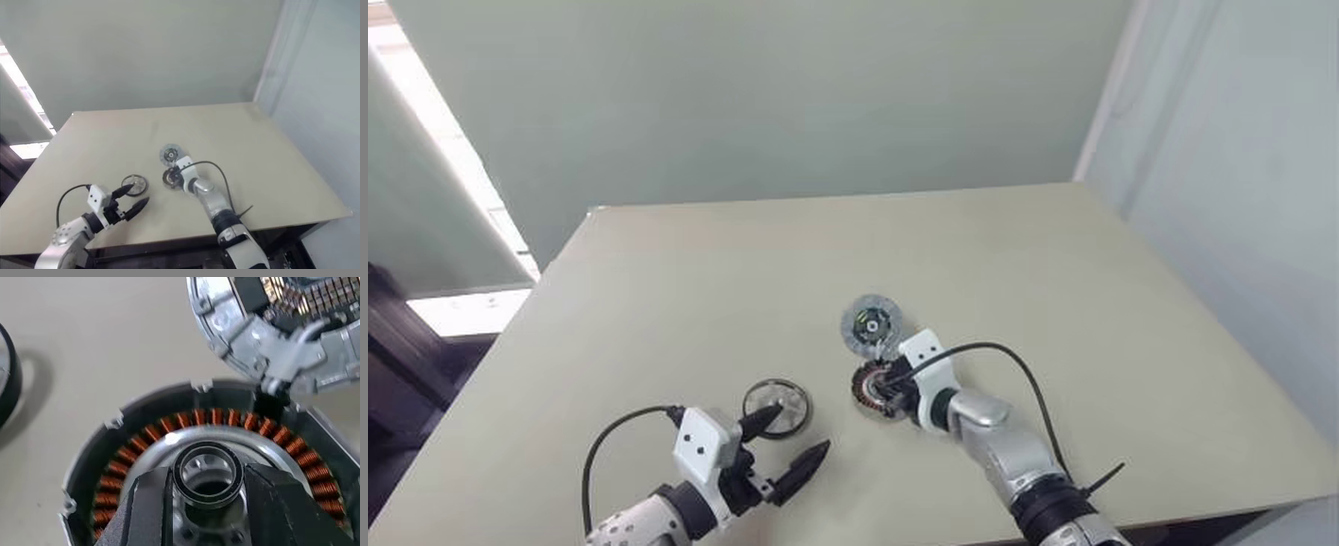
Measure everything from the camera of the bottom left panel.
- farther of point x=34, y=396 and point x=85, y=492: point x=34, y=396
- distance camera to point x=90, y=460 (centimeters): 12.4
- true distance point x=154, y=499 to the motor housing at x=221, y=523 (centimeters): 2.7
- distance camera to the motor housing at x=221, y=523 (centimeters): 9.9
